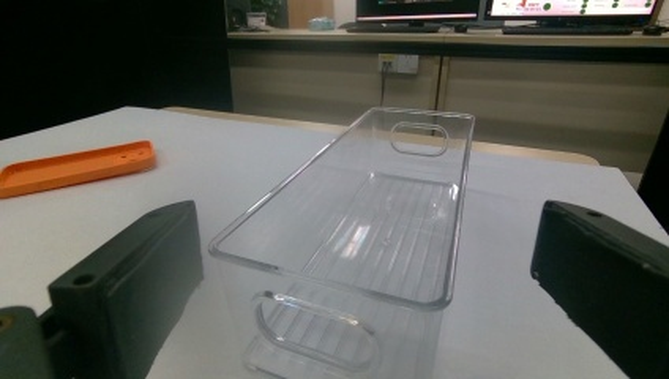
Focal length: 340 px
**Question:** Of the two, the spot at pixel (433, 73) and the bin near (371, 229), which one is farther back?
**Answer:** the spot at pixel (433, 73)

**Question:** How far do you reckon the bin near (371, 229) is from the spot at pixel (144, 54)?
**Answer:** around 119.1 centimetres

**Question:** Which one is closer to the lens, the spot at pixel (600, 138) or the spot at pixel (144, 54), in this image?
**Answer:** the spot at pixel (144, 54)

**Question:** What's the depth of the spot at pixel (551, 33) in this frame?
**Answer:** around 121.4 centimetres

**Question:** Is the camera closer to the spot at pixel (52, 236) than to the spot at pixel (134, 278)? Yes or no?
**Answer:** no

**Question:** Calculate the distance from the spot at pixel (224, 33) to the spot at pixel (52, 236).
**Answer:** around 125.7 centimetres

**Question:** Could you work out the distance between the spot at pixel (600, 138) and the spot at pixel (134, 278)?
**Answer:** around 167.6 centimetres

